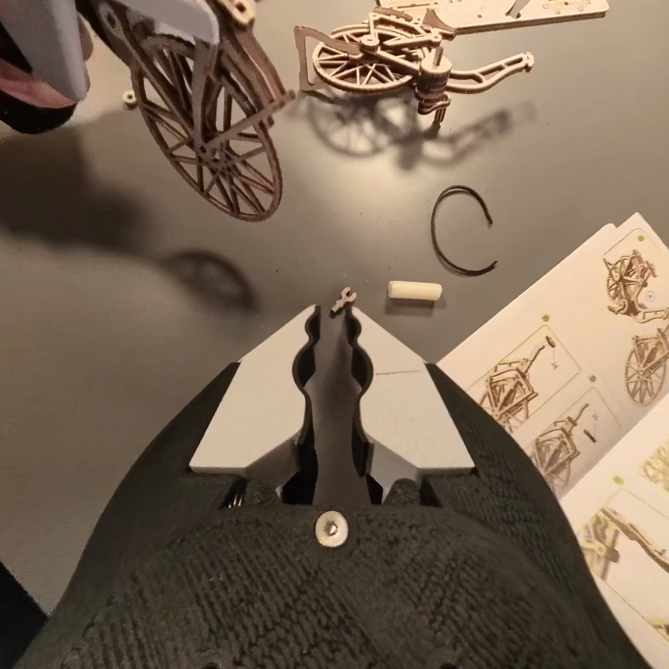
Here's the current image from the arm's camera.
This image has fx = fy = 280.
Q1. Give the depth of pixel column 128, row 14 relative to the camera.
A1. Roughly 8.6 cm from the viewpoint.

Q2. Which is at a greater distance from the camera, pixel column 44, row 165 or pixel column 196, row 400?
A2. That's pixel column 44, row 165.

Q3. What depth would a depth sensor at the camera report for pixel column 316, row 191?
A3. Approximately 17.0 cm.

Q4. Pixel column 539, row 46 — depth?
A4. Looks like 19.8 cm.

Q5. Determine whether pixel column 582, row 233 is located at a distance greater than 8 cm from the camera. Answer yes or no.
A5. Yes.

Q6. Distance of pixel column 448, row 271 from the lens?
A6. Estimated at 16.3 cm.

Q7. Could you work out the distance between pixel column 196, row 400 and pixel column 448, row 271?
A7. Approximately 14.5 cm.

